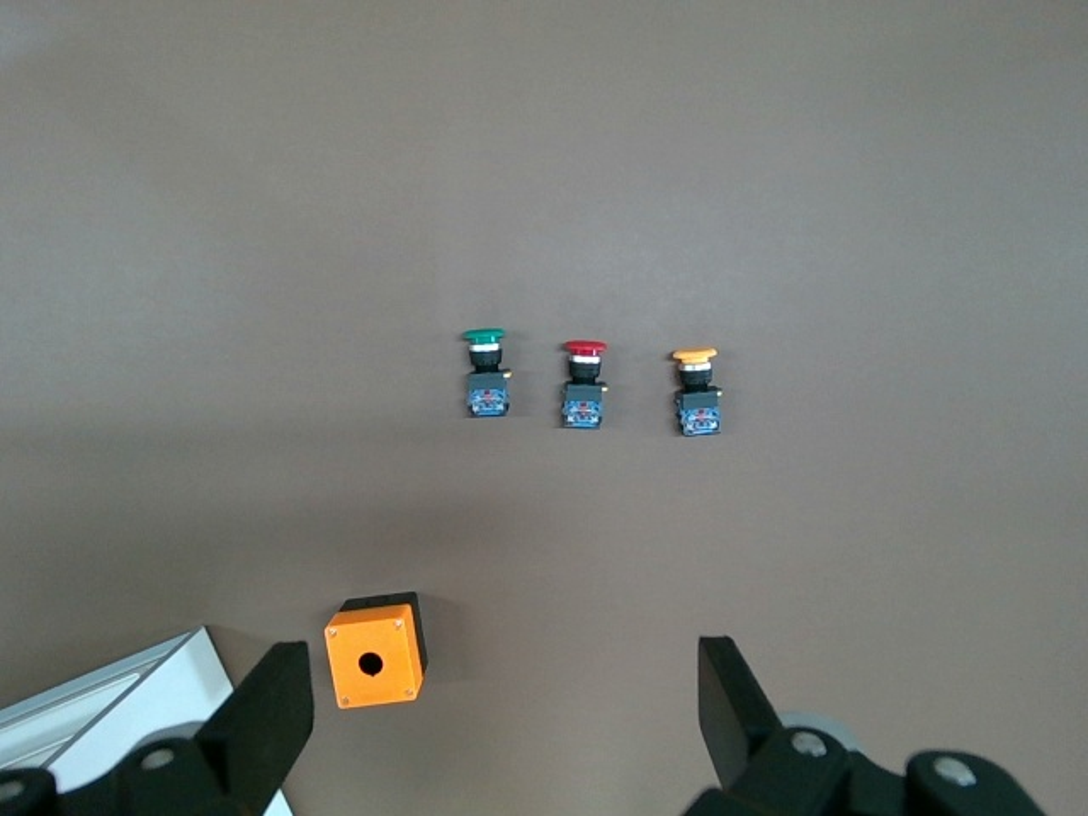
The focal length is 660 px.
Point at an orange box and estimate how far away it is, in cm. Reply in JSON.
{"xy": [376, 646], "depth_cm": 58.5}
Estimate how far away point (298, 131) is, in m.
0.594
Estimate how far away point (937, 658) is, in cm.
65.0
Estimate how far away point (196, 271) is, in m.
0.608
